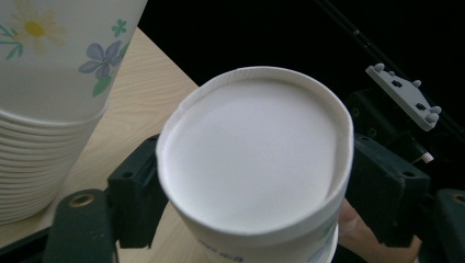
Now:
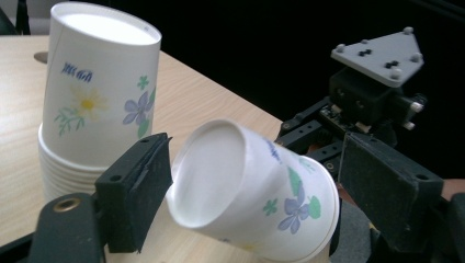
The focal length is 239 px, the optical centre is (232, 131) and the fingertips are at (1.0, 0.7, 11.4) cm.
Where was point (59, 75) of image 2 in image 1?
out of view
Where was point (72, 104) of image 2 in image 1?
[11, 22]
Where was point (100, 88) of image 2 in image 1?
[60, 13]
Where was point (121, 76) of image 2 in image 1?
[93, 8]
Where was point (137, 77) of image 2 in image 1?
[115, 18]
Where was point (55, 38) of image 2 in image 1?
out of view
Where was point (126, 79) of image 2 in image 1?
[100, 16]
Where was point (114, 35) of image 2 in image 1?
out of view
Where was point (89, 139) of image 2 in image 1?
[24, 78]
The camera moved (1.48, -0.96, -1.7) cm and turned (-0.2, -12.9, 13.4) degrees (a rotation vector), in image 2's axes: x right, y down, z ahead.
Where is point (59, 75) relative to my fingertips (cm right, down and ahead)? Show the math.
In image 1: out of view, so can't triangulate
Estimated depth ≈ 12.2 cm
Right of the camera = (x - centre x) · depth / focal length = (59 - 232) · 12.2 / 239 = -8.8 cm
Down from the camera = (y - centre y) · depth / focal length = (75 - 131) · 12.2 / 239 = -2.9 cm
Offset = (right, down, depth) - fingertips = (-8.8, -2.9, 12.2) - (1.0, 0.7, 11.4) = (-9.8, -3.6, 0.8) cm
Between the fingers? no
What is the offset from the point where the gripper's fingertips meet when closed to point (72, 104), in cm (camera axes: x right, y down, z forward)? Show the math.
In image 1: (11, 22)
Lens distortion: small
With the camera's turn undone = (11, 22) rotated by (0.2, 12.9, -13.4) degrees = (79, 79)
Disparity in y = 79 - 104 = -25 px
Pixels from centre = 79 - 131 = -52 px
Depth = (focal length · move down - pixels from centre · move ahead) / disparity = (239 · (-0.96) - (-52) · (-1.7)) / (-25) = (-229.44 - 88.4) / (-25) = -317.84 / (-25) = 12.7 cm
Right of the camera = (x - centre x) · depth / focal length = (72 - 232) · 12.7 / 239 = -8.5 cm
Down from the camera = (y - centre y) · depth / focal length = (104 - 131) · 12.7 / 239 = -1.4 cm
Offset = (right, down, depth) - fingertips = (-8.5, -1.4, 12.7) - (1.0, 0.7, 11.4) = (-9.5, -2.1, 1.3) cm
Between the fingers? no
